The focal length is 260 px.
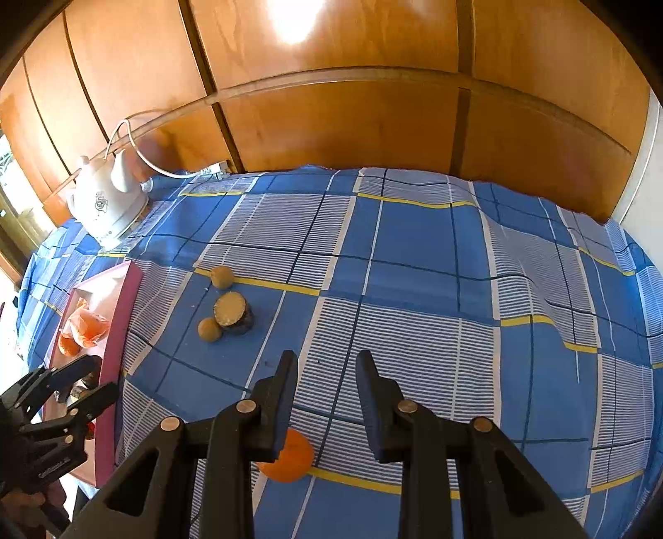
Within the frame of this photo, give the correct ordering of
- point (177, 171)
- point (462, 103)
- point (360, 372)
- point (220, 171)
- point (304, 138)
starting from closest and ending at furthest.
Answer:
point (360, 372)
point (462, 103)
point (304, 138)
point (220, 171)
point (177, 171)

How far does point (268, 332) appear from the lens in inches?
9.04

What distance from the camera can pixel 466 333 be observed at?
0.20 meters

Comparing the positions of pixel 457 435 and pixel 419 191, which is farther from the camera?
pixel 419 191

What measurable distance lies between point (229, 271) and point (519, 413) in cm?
31.0

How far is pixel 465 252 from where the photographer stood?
0.24 meters

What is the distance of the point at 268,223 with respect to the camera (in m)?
0.32

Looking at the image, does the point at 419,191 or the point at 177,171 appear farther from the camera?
the point at 177,171

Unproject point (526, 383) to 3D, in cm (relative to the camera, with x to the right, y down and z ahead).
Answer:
(17.1, 8.0, 15.7)

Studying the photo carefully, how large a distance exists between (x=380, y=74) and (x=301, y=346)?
34.9 centimetres

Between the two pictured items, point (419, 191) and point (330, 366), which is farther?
point (419, 191)

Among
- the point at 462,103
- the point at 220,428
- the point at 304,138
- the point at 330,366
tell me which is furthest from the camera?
the point at 304,138

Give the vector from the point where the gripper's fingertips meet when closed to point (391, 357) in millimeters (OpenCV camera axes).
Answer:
(53, 19, 71)

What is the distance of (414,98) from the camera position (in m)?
0.26

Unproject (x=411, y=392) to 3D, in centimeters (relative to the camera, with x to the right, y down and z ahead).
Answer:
(6.7, 8.0, 18.1)

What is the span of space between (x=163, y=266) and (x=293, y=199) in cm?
20.4

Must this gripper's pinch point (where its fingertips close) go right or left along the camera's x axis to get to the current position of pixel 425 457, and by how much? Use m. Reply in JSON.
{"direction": "right", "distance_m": 0.025}

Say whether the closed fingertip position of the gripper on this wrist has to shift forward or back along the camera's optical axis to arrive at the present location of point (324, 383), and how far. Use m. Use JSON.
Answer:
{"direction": "forward", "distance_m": 0.067}

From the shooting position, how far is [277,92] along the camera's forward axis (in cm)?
29.3

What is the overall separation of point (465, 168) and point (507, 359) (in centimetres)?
29.6

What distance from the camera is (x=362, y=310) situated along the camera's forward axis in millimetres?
229

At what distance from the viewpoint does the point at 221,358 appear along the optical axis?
22.0 centimetres

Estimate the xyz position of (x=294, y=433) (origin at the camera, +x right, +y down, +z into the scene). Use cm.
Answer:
(-2.2, 9.9, 15.5)

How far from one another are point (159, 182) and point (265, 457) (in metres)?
0.63

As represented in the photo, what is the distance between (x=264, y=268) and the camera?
0.27 metres

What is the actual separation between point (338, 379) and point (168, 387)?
16.8 centimetres

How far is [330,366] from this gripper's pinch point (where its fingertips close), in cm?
7.9
